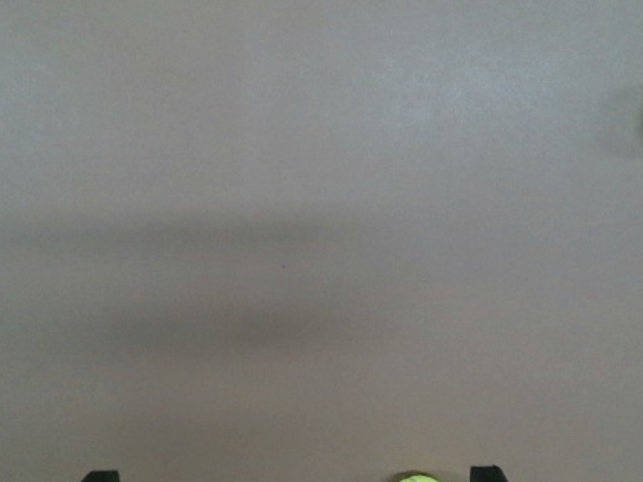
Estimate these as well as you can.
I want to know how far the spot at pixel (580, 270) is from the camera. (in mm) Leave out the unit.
561
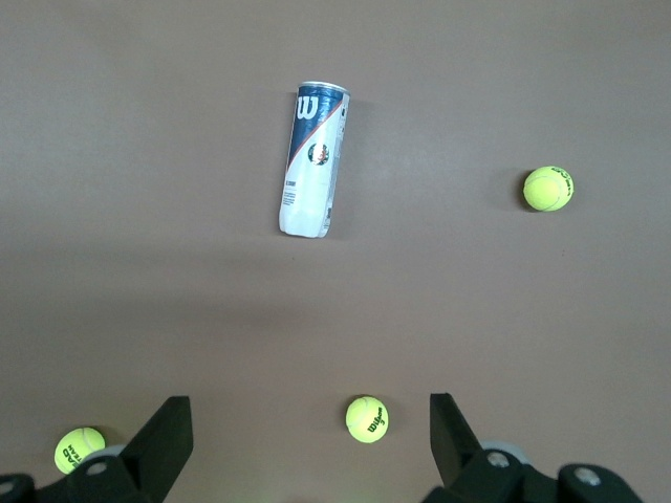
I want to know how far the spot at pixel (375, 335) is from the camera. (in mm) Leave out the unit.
661
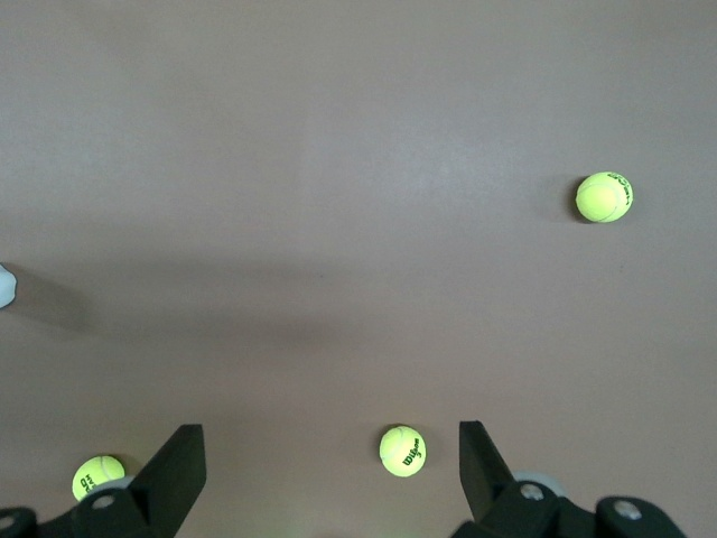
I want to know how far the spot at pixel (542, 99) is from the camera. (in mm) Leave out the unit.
587
